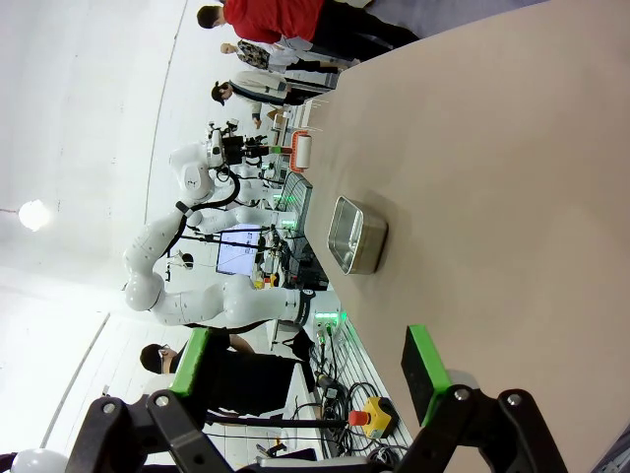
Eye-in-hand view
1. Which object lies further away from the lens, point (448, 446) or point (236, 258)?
point (236, 258)
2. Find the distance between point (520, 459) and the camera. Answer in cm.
7.1 cm
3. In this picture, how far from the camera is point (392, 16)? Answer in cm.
262.6 cm
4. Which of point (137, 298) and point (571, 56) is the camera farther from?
point (137, 298)
